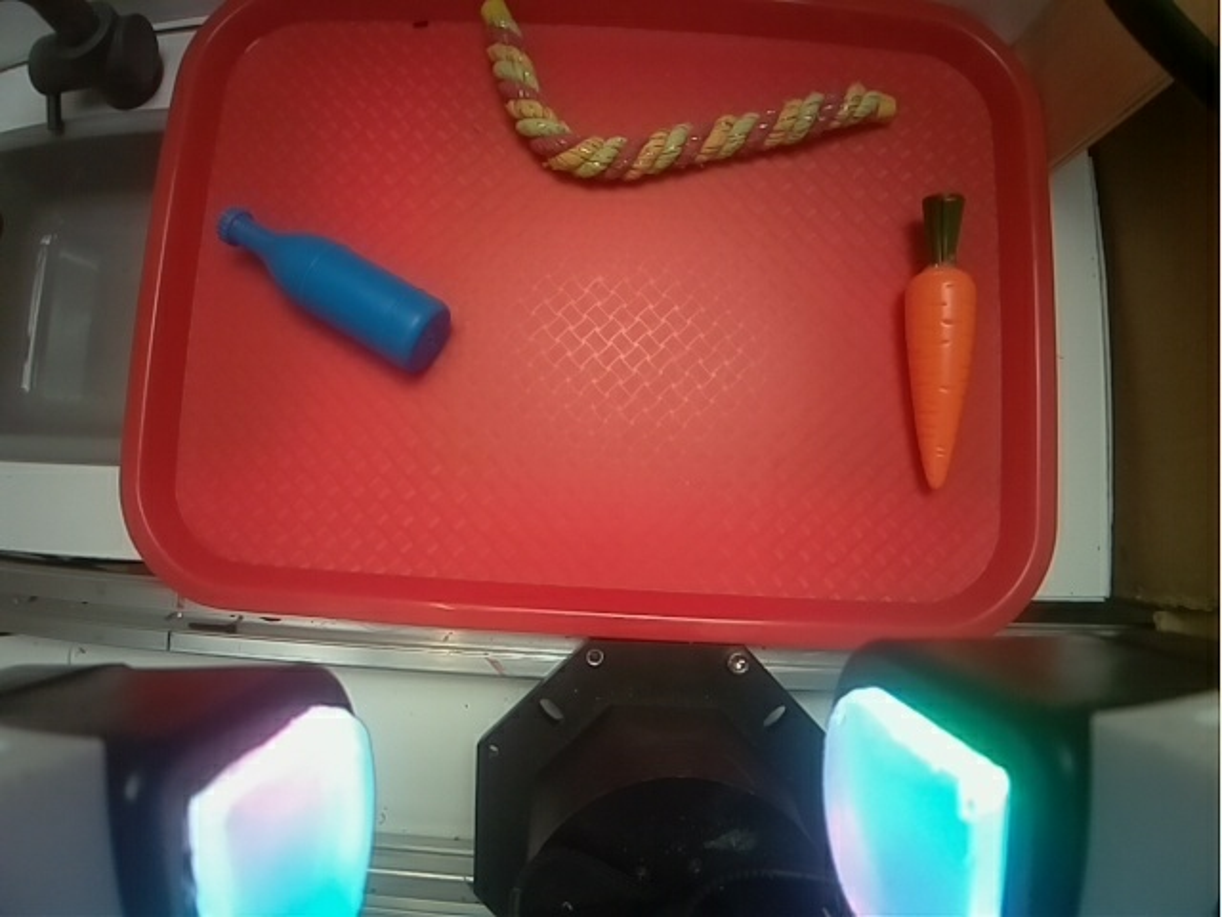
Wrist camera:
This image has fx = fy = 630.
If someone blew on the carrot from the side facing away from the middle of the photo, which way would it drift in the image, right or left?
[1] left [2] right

1

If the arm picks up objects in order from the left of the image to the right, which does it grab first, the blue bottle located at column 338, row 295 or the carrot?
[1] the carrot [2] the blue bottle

2

